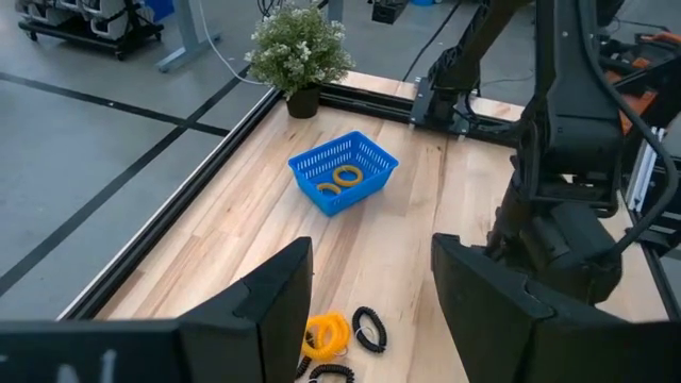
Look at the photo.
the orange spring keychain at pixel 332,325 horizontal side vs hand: left
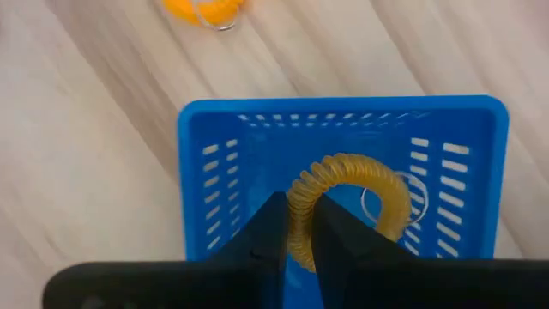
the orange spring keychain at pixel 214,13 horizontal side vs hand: left
